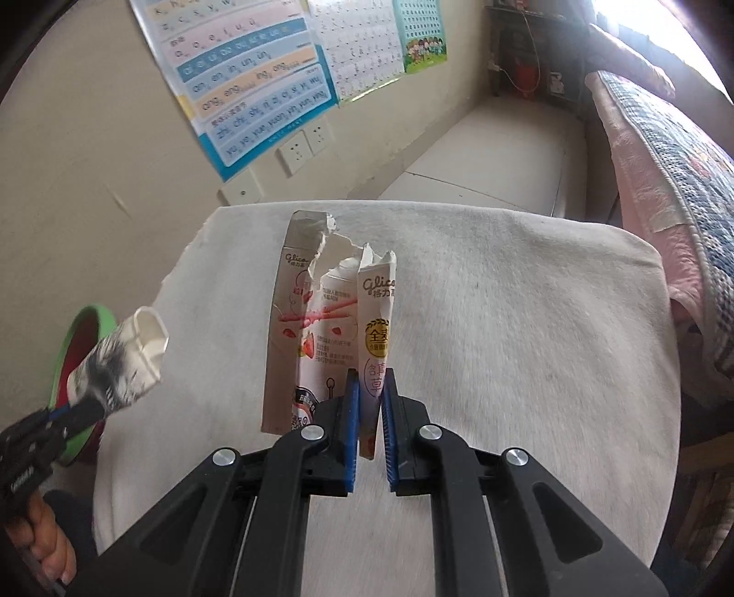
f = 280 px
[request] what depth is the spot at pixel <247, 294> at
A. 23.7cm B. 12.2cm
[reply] A.
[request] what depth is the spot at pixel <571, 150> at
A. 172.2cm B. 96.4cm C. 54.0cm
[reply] B.
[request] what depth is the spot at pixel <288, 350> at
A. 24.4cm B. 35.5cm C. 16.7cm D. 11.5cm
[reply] D.
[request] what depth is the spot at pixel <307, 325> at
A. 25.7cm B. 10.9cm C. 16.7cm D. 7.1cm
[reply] B.
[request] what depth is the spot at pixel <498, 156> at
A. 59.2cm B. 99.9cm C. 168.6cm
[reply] B.
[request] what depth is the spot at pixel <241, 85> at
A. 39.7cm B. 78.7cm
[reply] A.
